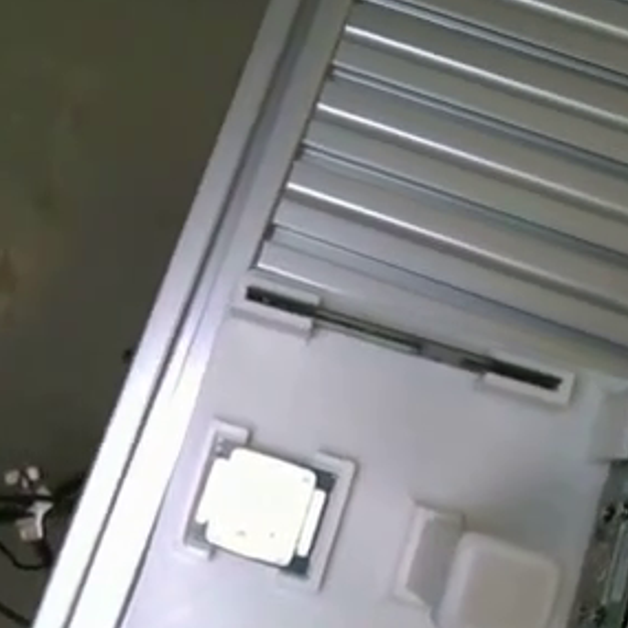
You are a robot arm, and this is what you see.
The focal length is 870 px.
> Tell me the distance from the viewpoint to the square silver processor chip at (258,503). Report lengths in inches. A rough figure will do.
About 14 in.
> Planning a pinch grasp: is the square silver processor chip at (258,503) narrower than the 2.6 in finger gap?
Yep.
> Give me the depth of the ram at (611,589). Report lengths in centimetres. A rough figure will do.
About 31 cm.
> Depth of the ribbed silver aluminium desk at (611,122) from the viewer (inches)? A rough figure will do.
About 15 in.
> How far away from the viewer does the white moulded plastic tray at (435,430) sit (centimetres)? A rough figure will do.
About 38 cm.
